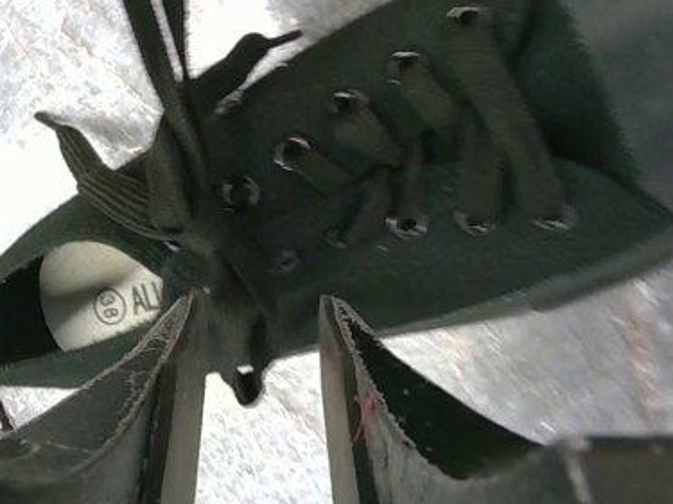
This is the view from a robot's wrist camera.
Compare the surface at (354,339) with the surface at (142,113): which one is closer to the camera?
the surface at (354,339)
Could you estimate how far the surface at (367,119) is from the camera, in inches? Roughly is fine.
6 inches
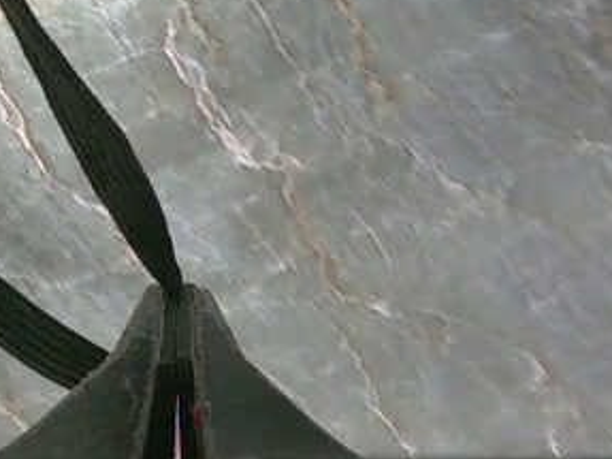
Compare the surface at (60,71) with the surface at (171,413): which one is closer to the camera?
the surface at (171,413)
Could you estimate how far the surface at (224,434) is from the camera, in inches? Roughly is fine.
3 inches
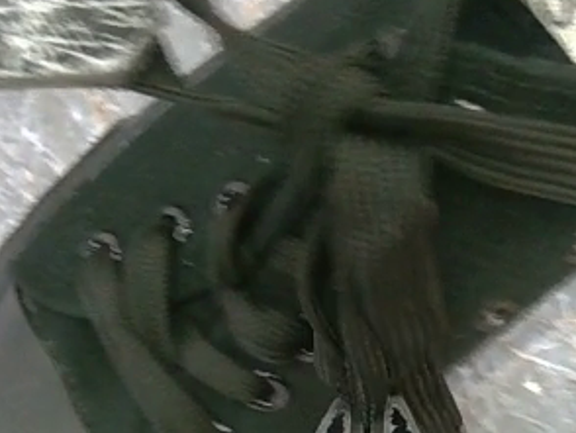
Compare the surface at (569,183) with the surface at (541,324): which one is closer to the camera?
the surface at (569,183)
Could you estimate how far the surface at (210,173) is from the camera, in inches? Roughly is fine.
6 inches
